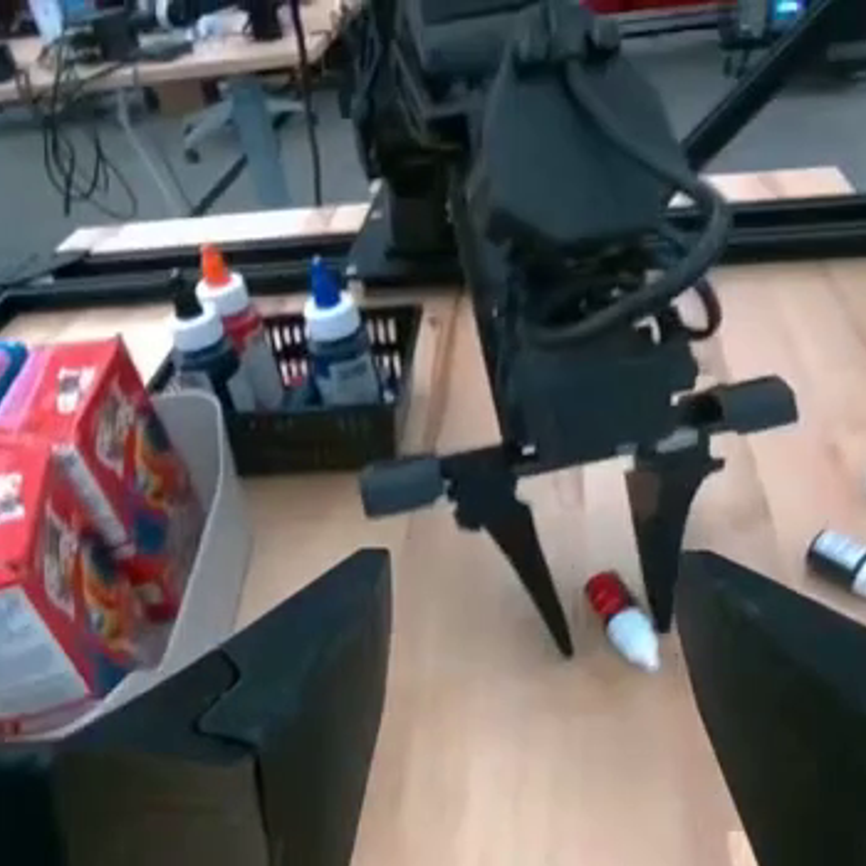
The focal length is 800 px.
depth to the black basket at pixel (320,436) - 445 mm
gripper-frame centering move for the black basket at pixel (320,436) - left 92 mm, down 88 mm
